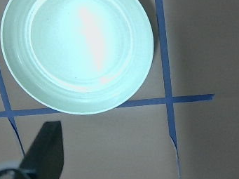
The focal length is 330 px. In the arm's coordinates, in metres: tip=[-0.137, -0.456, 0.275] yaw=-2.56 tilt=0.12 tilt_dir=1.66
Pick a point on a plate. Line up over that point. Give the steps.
Plate: at (77, 41)
Spot straight below the gripper: (162, 12)
Gap right in the image ≈ -0.112 m
Gap up in the image ≈ -0.037 m
Image right, in the arm's axes = (cos(yaw), sin(yaw)) = (cos(-2.56), sin(-2.56)) = (-0.836, -0.549)
Image up, in the arm's axes = (-sin(yaw), cos(yaw)) = (0.549, -0.836)
Move = gap right * image right + gap up * image up = -0.112 * (-0.836, -0.549) + (-0.037) * (0.549, -0.836) = (0.073, 0.092) m
Target = tip + move = (-0.137, -0.456) + (0.073, 0.092) = (-0.064, -0.364) m
Length of the move = sqrt(0.073^2 + 0.092^2) = 0.117 m
Lined up before the move (within 0.02 m)? 0.117 >= 0.02, so no
